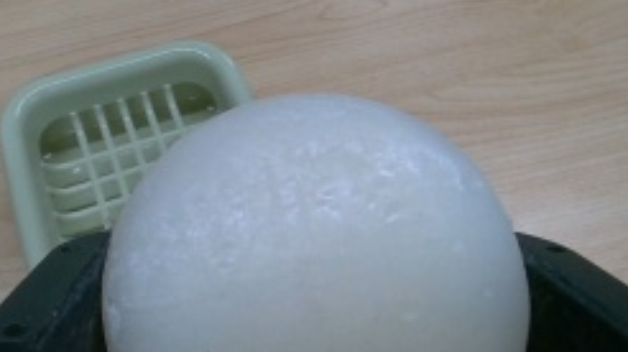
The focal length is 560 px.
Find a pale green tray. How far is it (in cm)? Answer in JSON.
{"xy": [88, 146], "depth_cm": 19.7}
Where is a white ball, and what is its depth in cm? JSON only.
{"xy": [315, 304], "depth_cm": 7.0}
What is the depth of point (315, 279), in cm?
7.0
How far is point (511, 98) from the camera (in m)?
0.230
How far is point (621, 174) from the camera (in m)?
0.220
